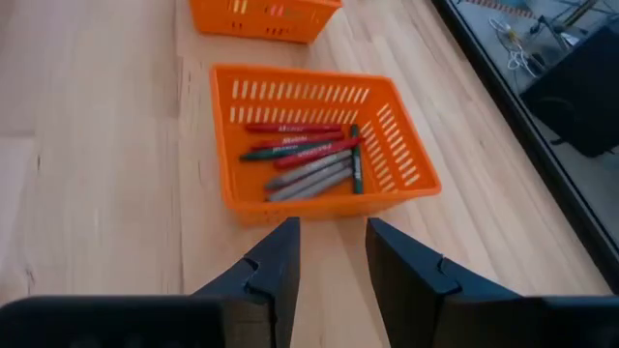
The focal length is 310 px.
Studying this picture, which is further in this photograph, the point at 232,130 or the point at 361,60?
the point at 361,60

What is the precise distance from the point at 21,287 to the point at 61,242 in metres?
0.028

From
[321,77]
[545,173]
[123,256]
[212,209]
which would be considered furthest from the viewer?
[545,173]

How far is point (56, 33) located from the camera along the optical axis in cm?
26.1

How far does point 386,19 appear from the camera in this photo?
43.7 cm

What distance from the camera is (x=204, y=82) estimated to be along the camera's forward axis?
0.282 meters

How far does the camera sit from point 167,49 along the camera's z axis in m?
0.288

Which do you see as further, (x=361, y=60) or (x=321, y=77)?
(x=361, y=60)

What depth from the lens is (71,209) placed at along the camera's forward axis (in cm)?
19.7

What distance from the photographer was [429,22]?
0.474 meters

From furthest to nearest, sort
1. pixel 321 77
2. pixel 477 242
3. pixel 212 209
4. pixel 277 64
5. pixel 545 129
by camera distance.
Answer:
1. pixel 545 129
2. pixel 277 64
3. pixel 477 242
4. pixel 321 77
5. pixel 212 209

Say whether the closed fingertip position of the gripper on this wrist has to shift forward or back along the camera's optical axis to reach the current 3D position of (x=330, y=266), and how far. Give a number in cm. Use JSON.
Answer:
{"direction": "forward", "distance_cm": 12.3}

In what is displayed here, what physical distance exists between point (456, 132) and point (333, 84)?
7.13 inches

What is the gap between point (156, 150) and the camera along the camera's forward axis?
235 mm

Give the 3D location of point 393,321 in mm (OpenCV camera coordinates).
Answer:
(23, 39, 84)

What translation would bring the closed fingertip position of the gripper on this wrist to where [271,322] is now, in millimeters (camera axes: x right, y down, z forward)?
(-17, 8, -51)

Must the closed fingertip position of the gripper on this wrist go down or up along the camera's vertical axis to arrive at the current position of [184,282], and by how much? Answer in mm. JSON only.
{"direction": "down", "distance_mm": 48}

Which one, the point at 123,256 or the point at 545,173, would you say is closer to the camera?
the point at 123,256

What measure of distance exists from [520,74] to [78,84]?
2769mm

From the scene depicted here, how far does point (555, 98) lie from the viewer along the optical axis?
1.904 meters

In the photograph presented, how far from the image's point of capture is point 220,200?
0.231 metres

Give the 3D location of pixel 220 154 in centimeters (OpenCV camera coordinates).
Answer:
(-5.3, -1.4, 19.1)

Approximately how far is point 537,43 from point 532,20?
1.165 ft

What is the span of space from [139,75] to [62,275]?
0.543 ft

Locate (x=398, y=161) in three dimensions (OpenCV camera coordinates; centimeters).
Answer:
(7.5, -1.2, 26.0)

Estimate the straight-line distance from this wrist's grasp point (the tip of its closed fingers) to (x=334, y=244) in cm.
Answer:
13.7

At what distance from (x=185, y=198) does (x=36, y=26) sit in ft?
0.651
